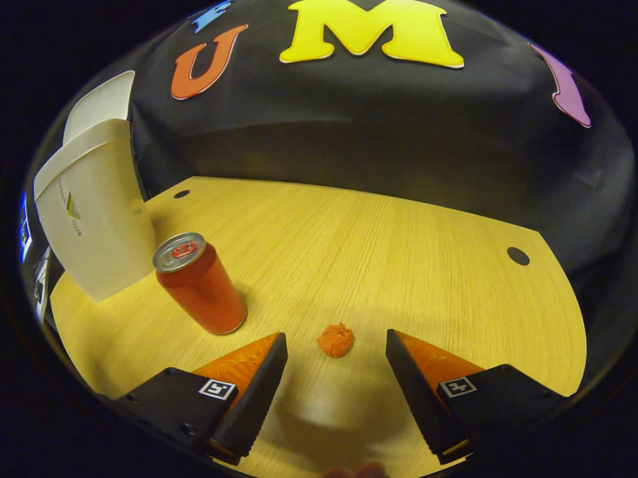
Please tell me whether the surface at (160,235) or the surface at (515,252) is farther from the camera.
the surface at (160,235)
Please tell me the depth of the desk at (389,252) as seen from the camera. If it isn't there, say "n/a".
about 30.4 centimetres
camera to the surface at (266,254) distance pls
about 30.8 centimetres
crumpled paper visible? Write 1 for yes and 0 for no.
1
